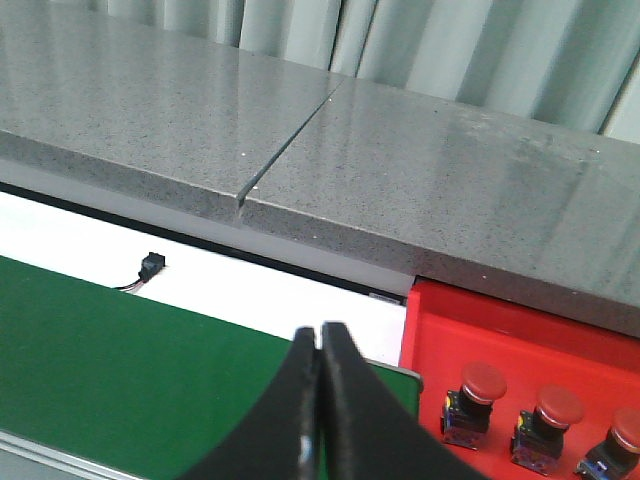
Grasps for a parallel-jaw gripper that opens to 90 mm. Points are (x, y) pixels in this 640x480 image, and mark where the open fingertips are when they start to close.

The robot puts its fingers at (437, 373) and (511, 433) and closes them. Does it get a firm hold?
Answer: Yes

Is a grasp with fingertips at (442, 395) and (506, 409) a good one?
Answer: Yes

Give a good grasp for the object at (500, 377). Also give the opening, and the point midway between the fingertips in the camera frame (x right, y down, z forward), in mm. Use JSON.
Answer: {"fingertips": [[442, 383], [507, 420]], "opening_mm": 59, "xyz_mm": [137, 151, 434]}

